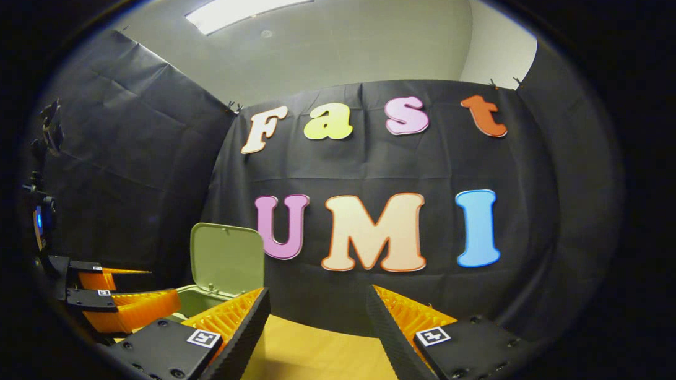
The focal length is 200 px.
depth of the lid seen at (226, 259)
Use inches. 15.0 inches, roughly.
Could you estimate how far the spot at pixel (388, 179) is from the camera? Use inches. 28.6 inches, roughly.
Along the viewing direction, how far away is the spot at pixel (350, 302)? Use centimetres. Around 59.5 centimetres.
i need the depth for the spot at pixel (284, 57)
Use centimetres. It's 156.3 centimetres away.
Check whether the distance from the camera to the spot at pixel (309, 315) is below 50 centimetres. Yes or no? no
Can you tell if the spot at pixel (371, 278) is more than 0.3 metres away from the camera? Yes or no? yes
